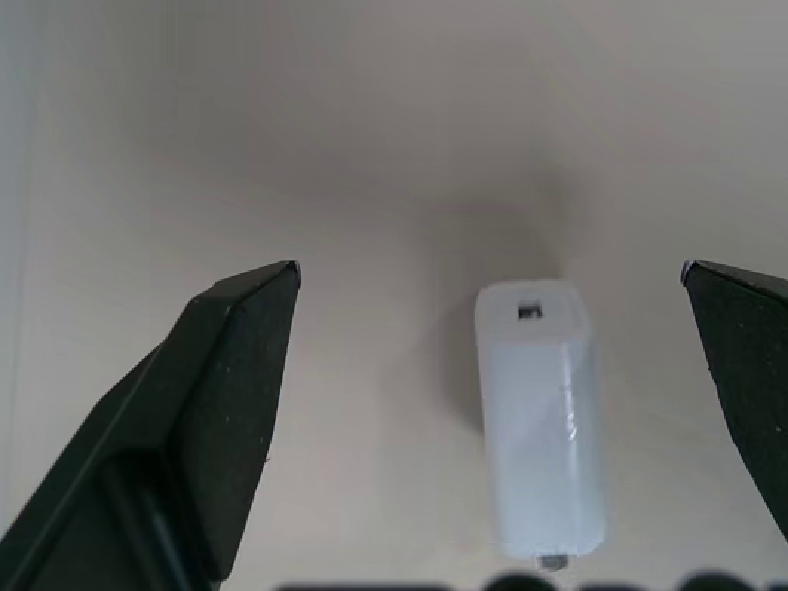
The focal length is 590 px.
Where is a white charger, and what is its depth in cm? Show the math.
Location: (540, 416)
Edges: (484, 430), (598, 420)
Span in pixels = sqrt((598 - 484)^2 + (430 - 420)^2) = 114 px
Actual span: about 2.2 cm
Distance from the camera = focal length * actual span / span in pixels = 590 * 2.2 / 114 = 11.4 cm
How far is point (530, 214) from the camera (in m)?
0.136
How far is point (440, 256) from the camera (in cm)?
14.0
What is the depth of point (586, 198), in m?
0.133
